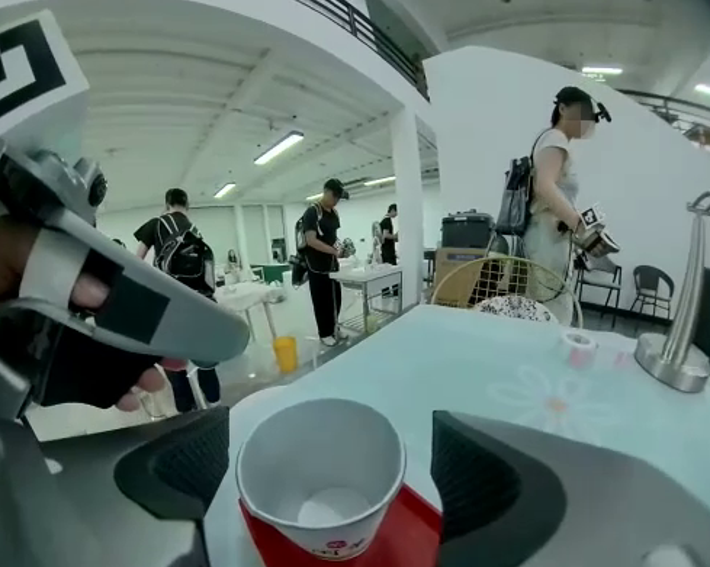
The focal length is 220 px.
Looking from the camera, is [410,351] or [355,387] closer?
[355,387]

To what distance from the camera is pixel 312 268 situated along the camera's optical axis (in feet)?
6.886

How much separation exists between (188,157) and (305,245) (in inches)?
119.85

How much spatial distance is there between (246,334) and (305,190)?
593.2 cm

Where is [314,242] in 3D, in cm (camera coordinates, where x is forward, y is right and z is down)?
(194.2, -35.9, -36.8)

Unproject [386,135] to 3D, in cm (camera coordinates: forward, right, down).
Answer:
(348.0, 58.4, -254.3)

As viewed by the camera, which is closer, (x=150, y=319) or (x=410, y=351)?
(x=150, y=319)

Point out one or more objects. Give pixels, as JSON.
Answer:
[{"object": "white cup", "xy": [312, 472]}]

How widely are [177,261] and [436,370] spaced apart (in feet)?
4.425

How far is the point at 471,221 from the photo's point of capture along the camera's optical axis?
2204 mm

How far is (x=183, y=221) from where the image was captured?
3.792ft

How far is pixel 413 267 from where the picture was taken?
2504 mm

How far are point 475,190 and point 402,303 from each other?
1.760m

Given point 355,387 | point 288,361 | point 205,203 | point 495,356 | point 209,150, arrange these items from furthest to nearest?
point 205,203 > point 209,150 > point 288,361 > point 495,356 > point 355,387

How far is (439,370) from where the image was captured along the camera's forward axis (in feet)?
0.895

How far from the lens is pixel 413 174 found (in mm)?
2390

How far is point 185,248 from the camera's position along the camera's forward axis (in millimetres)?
1049

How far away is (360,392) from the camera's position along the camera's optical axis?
0.784ft
